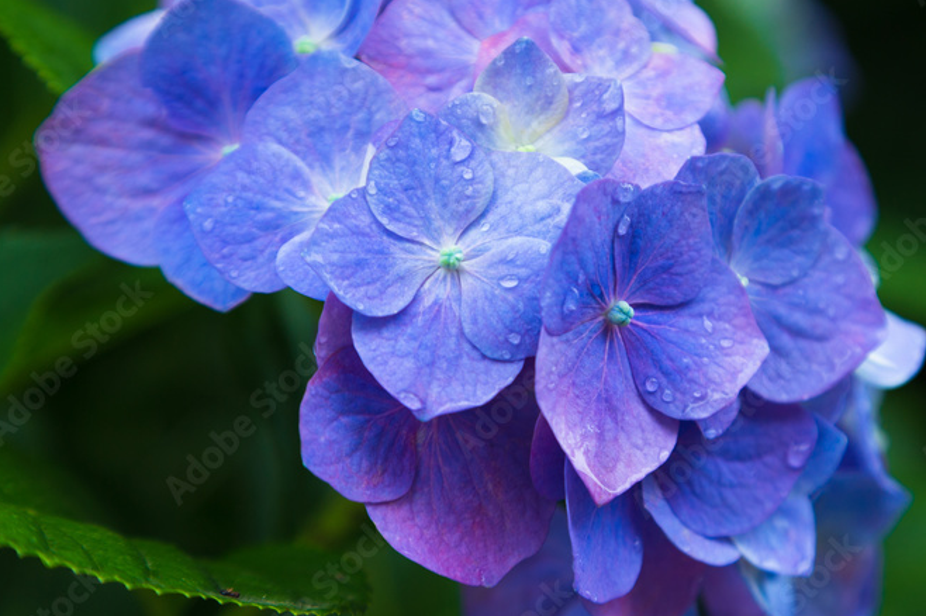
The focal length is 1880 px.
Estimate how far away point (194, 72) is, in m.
0.254
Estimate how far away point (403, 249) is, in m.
0.236
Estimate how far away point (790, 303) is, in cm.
25.8
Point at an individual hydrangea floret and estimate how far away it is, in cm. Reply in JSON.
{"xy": [639, 331], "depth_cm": 24.4}
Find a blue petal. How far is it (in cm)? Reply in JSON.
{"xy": [214, 63], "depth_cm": 25.3}
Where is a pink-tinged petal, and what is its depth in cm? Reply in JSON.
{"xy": [118, 161], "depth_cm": 25.9}
